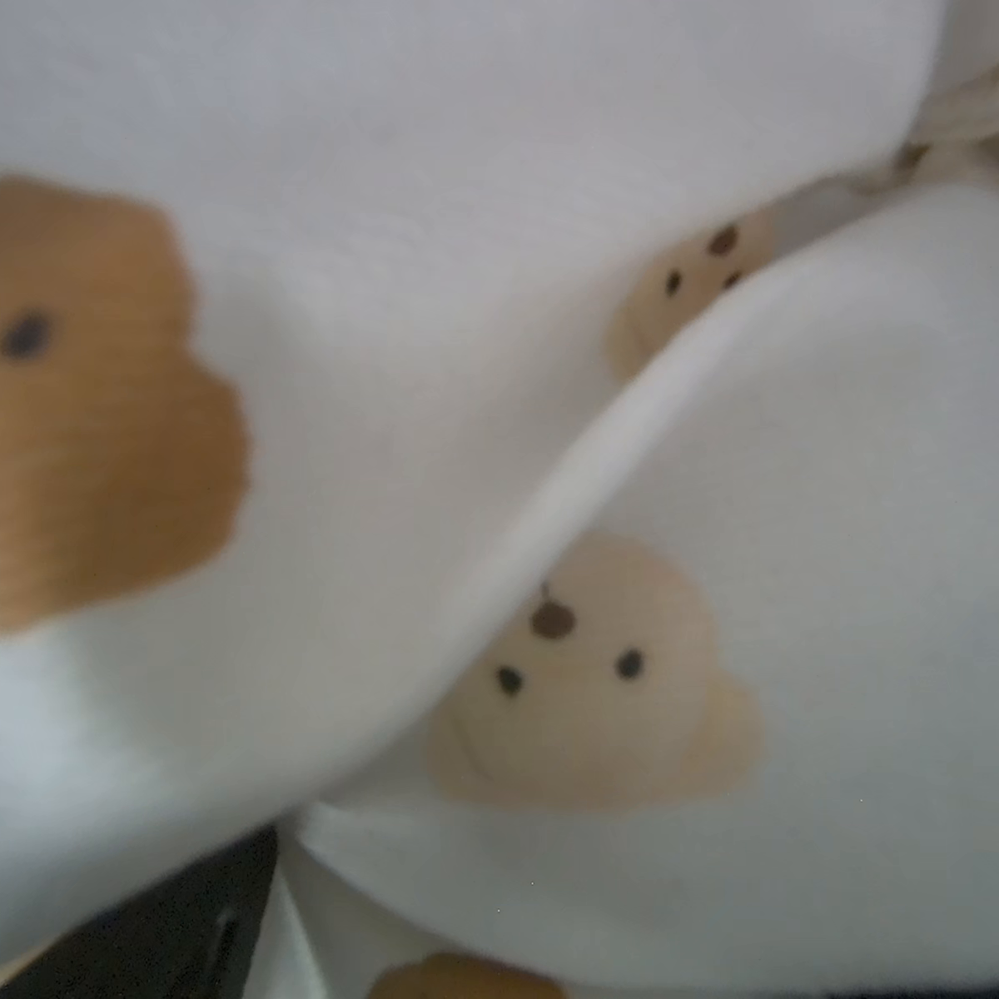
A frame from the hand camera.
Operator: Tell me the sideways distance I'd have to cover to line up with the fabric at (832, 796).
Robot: 3.3 cm right
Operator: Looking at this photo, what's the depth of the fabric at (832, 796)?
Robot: 6.2 cm
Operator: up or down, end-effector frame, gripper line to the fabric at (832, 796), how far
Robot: 3.3 cm up
